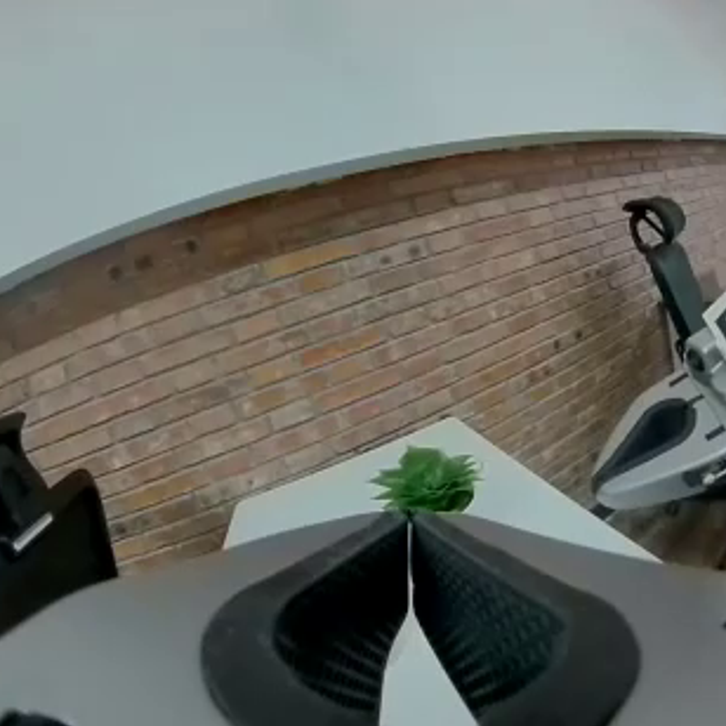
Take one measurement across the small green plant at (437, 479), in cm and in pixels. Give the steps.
True size ≈ 14.0 cm
Edges: (373, 479), (477, 479)
Apparent size = 477 − 373 = 104 px
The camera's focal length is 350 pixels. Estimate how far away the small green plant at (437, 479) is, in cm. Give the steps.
Distance from the camera = focal length × true size / apparent size = 350 × 14.0 / 104 = 47.1 cm
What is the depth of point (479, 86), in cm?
84.1
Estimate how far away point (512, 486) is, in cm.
56.6
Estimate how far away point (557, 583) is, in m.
0.066
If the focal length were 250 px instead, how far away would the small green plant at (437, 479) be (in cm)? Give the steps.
Distance from the camera = focal length × true size / apparent size = 250 × 14.0 / 104 = 33.7 cm
